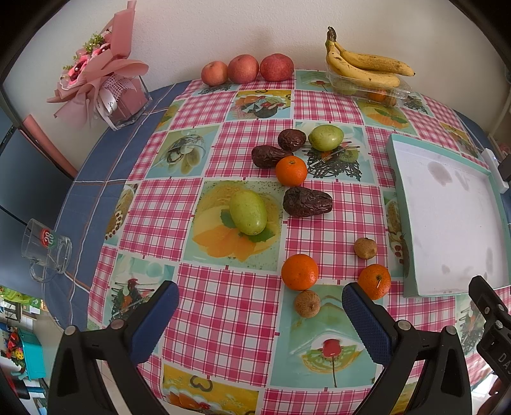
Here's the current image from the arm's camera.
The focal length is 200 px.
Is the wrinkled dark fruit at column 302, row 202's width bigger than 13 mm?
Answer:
Yes
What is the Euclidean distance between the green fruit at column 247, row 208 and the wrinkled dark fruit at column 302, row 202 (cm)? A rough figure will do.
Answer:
Best guess: 5 cm.
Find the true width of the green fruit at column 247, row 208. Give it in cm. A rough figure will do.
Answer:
Close to 3 cm.
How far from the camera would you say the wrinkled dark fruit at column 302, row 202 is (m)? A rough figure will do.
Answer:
I'd estimate 0.18 m.
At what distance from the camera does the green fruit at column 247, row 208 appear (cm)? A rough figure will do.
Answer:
19 cm, roughly.
